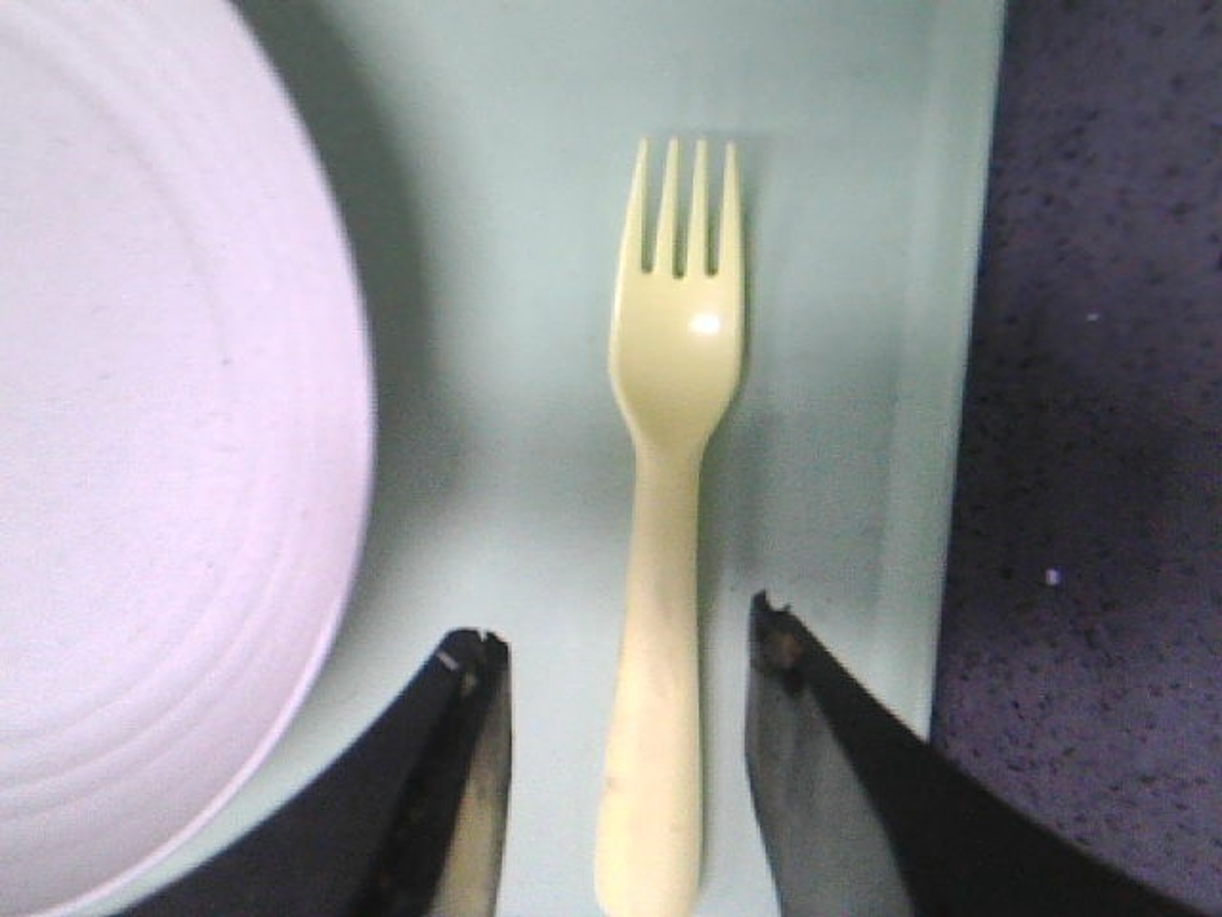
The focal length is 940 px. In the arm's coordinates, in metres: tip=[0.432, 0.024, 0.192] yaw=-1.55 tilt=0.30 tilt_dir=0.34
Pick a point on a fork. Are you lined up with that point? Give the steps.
Fork: pixel (676, 325)
Spot straight below the gripper: (662, 567)
Gap right in the image: about 0.005 m
Gap up in the image: about 0.049 m
Image right, in the arm's axes = (cos(yaw), sin(yaw)) = (cos(-1.55), sin(-1.55)) = (0.021, -1.000)
Image up, in the arm's axes = (-sin(yaw), cos(yaw)) = (1.000, 0.021)
Move = gap right * image right + gap up * image up = 0.005 * (0.021, -1.000) + 0.049 * (1.000, 0.021) = (0.049, -0.004) m
Goal = tip + move = (0.432, 0.024) + (0.049, -0.004) = (0.481, 0.020) m
Distance to move = sqrt(0.049^2 + (-0.004)^2) = 0.049 m
Lined up (within 0.02 m)? 0.049 >= 0.02, so no
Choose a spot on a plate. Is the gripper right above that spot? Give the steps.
Plate: pixel (188, 430)
Spot straight below the gripper: (662, 567)
Gap right in the image: about -0.097 m
Gap up in the image: about 0.030 m
Image right, in the arm's axes = (cos(yaw), sin(yaw)) = (cos(-1.55), sin(-1.55)) = (0.021, -1.000)
Image up, in the arm's axes = (-sin(yaw), cos(yaw)) = (1.000, 0.021)
Move = gap right * image right + gap up * image up = -0.097 * (0.021, -1.000) + 0.030 * (1.000, 0.021) = (0.028, 0.098) m
Goal = tip + move = (0.432, 0.024) + (0.028, 0.098) = (0.460, 0.122) m
Distance to move = sqrt(0.028^2 + 0.098^2) = 0.102 m
Lined up (within 0.02 m)? 0.102 >= 0.02, so no
